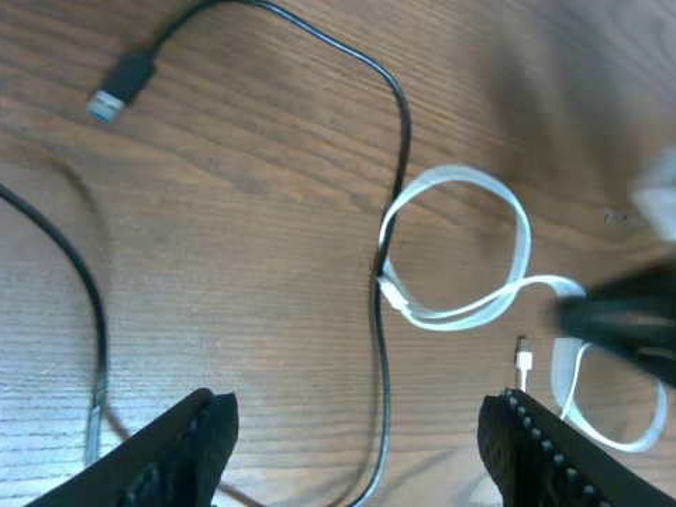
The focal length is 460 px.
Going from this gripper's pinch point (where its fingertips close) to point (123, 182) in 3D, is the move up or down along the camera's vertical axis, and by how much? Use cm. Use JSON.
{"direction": "up", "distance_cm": 7.2}

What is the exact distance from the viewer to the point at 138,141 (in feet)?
0.829

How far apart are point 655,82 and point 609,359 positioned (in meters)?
0.329

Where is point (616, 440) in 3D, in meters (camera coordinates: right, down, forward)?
(0.312, 0.209, 0.494)

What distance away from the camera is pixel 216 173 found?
0.273 meters

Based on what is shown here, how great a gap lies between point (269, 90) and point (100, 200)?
118 millimetres

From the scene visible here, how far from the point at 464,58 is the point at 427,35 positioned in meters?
0.040

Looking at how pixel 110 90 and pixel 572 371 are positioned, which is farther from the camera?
pixel 572 371

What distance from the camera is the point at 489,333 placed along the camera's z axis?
389mm

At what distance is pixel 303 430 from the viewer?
1.002 ft

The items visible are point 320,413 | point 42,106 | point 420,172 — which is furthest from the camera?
point 420,172

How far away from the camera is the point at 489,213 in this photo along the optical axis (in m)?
0.385

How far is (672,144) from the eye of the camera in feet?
1.772

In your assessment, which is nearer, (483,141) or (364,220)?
(364,220)

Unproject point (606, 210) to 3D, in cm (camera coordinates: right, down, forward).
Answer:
(28.5, -4.6, 47.2)

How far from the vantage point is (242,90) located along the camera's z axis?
0.279 meters

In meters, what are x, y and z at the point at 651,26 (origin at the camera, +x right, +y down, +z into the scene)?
(0.363, -0.264, 0.509)

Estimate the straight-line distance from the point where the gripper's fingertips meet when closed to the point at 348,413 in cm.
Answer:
24.0

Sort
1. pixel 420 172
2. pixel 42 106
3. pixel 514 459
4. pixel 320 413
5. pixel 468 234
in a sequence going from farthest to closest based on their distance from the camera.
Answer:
1. pixel 468 234
2. pixel 420 172
3. pixel 320 413
4. pixel 42 106
5. pixel 514 459

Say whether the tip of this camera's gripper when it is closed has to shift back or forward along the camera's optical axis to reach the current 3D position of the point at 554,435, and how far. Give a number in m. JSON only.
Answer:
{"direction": "back", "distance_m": 0.024}

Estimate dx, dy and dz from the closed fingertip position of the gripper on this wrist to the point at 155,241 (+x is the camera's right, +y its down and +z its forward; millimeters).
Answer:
(-104, -40, 163)

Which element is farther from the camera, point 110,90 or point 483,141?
point 483,141

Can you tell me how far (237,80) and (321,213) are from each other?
96 mm

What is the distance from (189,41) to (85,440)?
225mm

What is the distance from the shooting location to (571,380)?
450 mm

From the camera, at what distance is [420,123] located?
34.7 cm

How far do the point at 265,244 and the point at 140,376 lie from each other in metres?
0.103
